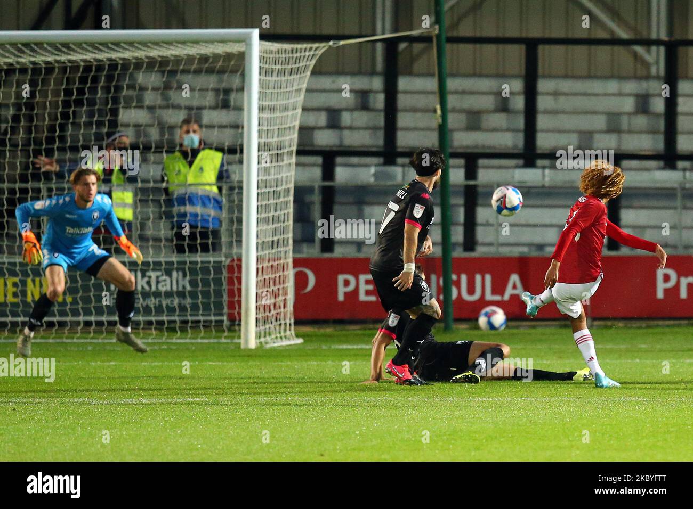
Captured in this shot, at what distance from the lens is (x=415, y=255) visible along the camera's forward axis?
14.9 meters

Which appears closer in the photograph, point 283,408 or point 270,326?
point 283,408

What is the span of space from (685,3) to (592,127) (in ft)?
13.5

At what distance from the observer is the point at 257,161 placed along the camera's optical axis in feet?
73.9

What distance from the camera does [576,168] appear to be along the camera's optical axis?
36406 mm

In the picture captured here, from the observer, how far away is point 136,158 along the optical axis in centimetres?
2716

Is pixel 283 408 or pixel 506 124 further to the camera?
pixel 506 124

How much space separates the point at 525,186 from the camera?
2725 cm

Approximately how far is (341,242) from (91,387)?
19.2 m

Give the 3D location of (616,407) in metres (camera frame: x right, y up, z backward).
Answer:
(1.60, -0.91, -12.43)

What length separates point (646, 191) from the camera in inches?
1266

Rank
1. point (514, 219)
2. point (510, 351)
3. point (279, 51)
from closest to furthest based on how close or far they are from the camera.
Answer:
1. point (510, 351)
2. point (279, 51)
3. point (514, 219)

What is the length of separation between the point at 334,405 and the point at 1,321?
13.3 m

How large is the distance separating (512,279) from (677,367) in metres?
9.17

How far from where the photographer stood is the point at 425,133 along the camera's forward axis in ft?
124

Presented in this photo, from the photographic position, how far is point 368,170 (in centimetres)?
3606

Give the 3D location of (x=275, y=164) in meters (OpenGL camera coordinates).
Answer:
(-0.79, 1.00, -23.31)

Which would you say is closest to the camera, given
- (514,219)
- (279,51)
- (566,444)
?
(566,444)

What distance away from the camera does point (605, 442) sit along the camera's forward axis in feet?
32.6

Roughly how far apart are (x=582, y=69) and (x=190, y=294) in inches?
620

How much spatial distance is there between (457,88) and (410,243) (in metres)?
24.3

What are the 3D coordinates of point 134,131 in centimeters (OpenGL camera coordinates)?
(-344, 200, -3397)
